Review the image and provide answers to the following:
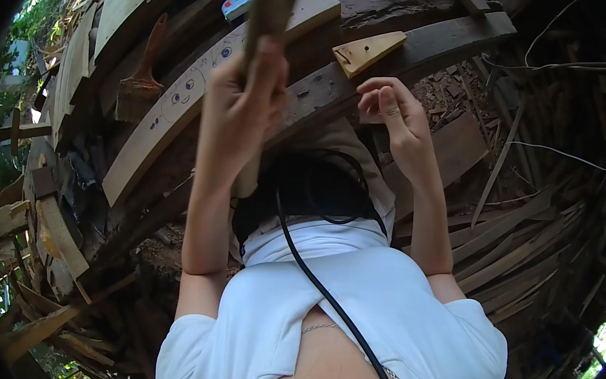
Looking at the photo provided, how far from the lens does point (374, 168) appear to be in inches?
16.23

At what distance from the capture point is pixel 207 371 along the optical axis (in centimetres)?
13.2

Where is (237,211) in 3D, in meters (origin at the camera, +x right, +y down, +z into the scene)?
(-0.114, 0.038, 0.378)

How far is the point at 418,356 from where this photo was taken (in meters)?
0.125

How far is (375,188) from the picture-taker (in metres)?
0.397

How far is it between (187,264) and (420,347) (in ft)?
0.922

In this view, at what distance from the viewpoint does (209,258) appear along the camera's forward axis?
24.4cm

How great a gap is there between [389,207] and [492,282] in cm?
128.9

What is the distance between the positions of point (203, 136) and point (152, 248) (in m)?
1.337

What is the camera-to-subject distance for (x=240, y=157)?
16.2 cm

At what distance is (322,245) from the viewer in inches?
12.22

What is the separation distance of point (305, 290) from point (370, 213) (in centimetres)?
22.3

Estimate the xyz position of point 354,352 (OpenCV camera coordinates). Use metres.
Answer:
(0.042, 0.133, 0.144)

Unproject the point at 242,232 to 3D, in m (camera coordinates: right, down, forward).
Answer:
(-0.108, 0.076, 0.387)

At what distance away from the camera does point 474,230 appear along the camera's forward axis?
2.899ft

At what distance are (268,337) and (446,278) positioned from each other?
0.271m

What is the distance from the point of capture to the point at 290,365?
0.132m
